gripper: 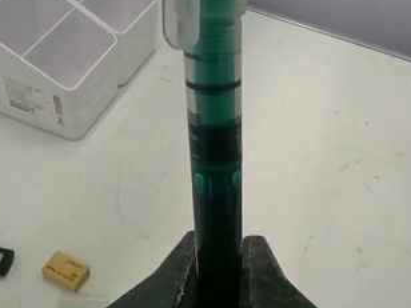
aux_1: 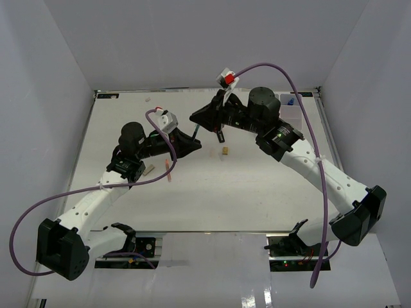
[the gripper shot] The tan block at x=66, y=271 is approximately 0.035 m in width.
